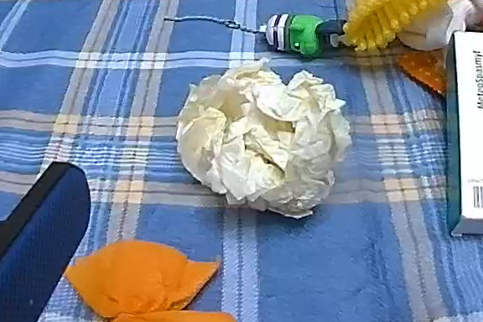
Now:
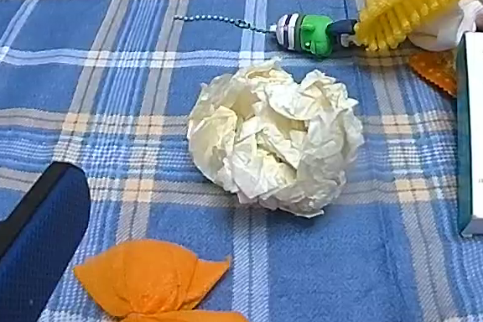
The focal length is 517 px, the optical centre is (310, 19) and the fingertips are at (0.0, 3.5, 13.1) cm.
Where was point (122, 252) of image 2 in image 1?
[111, 253]
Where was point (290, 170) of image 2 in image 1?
[278, 171]
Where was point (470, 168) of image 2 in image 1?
[459, 167]
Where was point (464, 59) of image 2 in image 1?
[454, 59]
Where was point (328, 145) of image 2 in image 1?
[316, 145]
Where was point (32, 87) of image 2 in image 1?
[23, 89]
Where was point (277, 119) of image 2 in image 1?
[265, 120]
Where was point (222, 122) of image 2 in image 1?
[211, 123]
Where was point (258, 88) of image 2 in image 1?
[246, 89]
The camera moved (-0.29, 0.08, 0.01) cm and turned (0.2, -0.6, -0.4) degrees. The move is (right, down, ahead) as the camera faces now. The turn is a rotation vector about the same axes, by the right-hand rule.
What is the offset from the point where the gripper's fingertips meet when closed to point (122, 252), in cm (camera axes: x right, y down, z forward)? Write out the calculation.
Match in image 1: (111, 253)
Lens distortion: too large to triangulate
Estimated depth ≈ 16.1 cm
Right of the camera ≈ -6.7 cm
Down from the camera ≈ 8.3 cm
Offset = (right, down, depth) - fingertips = (-6.7, 8.3, 16.1) - (0.0, 3.5, 13.1) = (-6.7, 4.8, 3.0) cm
Is that point where the fingertips would close? no
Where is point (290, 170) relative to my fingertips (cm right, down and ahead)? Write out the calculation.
Match in image 1: (278, 171)
Lens distortion: small
With the camera's turn undone = (278, 171) rotated by (-0.2, 0.6, 0.4) degrees = (282, 173)
Shift in x = 282 - 290 = -8 px, too small to triangulate
Estimated depth ≈ 17.0 cm
Right of the camera = (x - centre x) · depth / focal length = (290 - 310) · 17.0 / 517 = -0.7 cm
Down from the camera = (y - centre y) · depth / focal length = (170 - 19) · 17.0 / 517 = 5.0 cm
Offset = (right, down, depth) - fingertips = (-0.7, 5.0, 17.0) - (0.0, 3.5, 13.1) = (-0.7, 1.5, 3.9) cm
Is that point where the fingertips would close? no
